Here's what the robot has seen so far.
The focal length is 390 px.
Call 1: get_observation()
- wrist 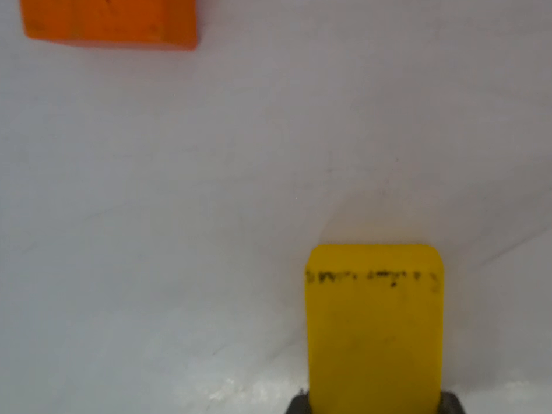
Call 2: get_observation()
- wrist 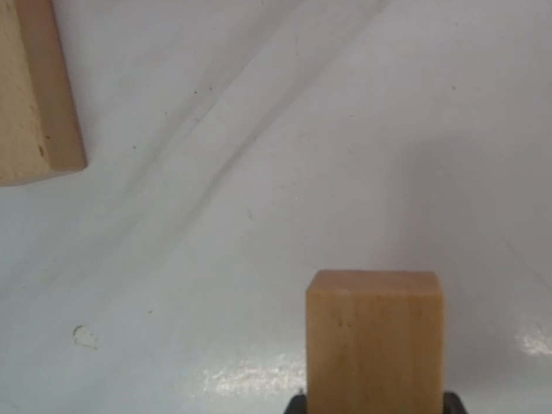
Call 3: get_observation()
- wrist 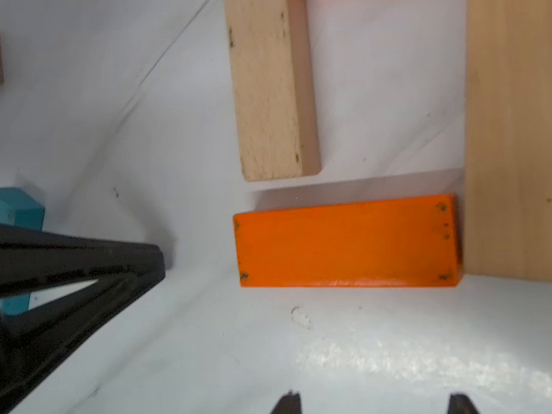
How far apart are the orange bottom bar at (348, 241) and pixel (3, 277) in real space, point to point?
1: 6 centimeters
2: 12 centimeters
2

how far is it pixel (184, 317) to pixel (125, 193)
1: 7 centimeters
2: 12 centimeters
1

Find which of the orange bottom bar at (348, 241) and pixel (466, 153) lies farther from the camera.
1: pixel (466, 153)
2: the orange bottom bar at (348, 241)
2

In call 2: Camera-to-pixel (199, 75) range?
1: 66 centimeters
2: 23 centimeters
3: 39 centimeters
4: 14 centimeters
4

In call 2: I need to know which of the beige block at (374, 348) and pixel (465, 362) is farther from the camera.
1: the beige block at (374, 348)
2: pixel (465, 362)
2

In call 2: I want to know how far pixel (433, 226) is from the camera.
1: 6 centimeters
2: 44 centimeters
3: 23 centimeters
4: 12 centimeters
4

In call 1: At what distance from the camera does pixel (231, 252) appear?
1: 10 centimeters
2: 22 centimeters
1

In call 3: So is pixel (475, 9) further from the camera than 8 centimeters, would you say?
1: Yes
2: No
1

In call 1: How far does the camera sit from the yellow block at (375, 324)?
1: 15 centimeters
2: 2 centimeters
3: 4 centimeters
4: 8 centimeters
4

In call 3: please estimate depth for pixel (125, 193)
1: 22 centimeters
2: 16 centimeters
1

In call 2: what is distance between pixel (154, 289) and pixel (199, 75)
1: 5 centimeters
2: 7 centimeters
2

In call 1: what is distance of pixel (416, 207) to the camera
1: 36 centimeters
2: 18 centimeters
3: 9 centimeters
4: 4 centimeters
3

